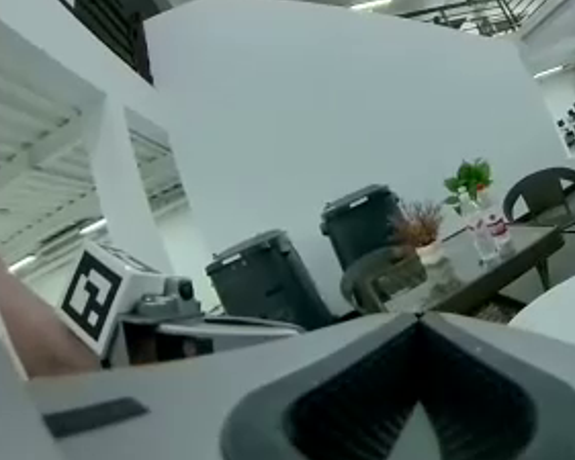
- How far into the scene is point (x=348, y=160), counting from the camera?
- 9.4 ft
- Does point (x=285, y=88) sit beyond the 14 ft mark from the camera? Answer yes or no.
- no
- What is the distance between the camera and point (x=373, y=297)?
- 3.8 ft
- Determine whether point (x=320, y=125) is located at a distance greater than 17 ft from the camera. Answer yes or no.
- no
- Checking: how far is point (x=183, y=148) from my camera right now?
- 10.2 ft
- Which is at a greater distance from the camera, point (x=573, y=48) or point (x=238, y=324)?
- point (x=573, y=48)
